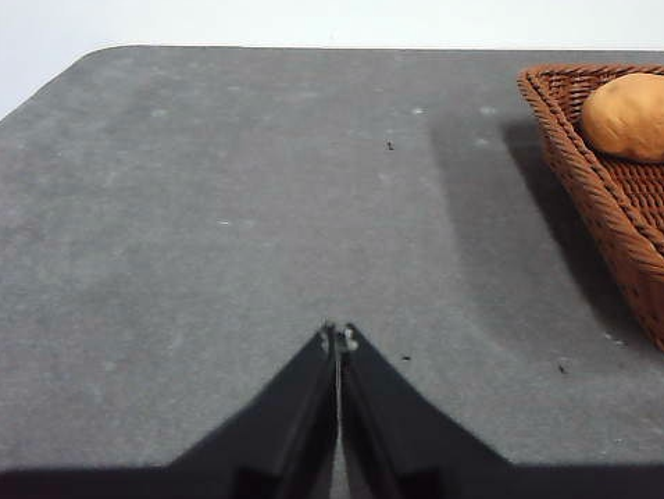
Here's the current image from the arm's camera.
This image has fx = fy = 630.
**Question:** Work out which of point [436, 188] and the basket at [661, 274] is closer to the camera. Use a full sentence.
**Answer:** Point [436, 188] and the basket at [661, 274] differ in depth, and the closer of them is the basket at [661, 274].

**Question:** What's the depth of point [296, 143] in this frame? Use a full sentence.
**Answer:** The photo places point [296, 143] at a depth of 49.7 cm.

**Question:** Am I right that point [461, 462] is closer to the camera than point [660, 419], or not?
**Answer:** yes

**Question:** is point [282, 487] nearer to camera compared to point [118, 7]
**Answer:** yes

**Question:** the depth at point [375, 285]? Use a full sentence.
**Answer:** From the viewpoint of this photo, point [375, 285] is 34.8 cm away.

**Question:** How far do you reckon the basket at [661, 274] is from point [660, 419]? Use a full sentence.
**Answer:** The actual distance between the basket at [661, 274] and point [660, 419] is close to 6.3 cm.

